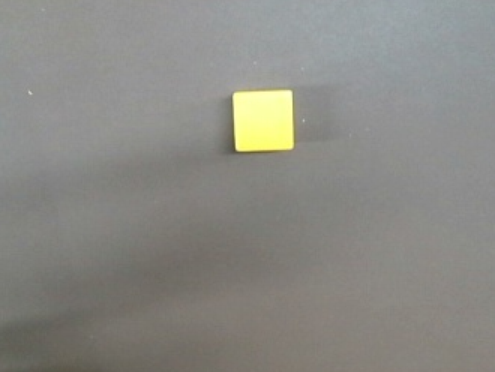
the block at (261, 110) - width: 5.0 cm
